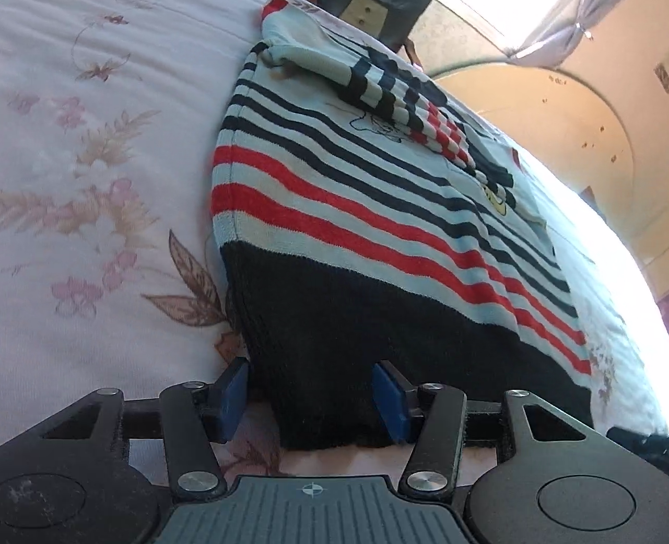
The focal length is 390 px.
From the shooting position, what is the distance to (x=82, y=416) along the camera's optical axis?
7.6 cm

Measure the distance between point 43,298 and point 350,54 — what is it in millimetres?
494

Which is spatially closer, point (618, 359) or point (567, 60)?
point (618, 359)

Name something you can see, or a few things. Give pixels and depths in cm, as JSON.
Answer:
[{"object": "floral bedspread", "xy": [26, 149], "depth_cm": 14.4}, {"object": "striped sweater", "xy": [365, 206], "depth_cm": 27.3}]

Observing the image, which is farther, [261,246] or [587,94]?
[587,94]

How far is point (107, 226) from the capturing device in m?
0.153

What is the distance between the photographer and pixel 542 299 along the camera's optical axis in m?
0.371

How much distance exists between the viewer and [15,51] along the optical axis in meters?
0.168

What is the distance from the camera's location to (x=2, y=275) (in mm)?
111

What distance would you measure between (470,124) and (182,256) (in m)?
0.586

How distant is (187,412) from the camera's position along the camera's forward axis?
3.34 inches

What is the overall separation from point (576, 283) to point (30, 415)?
61.7cm

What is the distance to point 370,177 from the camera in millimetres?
303

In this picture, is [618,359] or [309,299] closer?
[309,299]

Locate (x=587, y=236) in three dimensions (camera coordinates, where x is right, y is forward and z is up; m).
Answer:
(0.548, 0.714, 0.077)

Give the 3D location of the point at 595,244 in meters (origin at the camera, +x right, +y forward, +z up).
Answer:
(0.580, 0.726, 0.061)

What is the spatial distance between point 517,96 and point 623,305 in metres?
1.577

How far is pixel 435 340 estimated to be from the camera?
232 mm
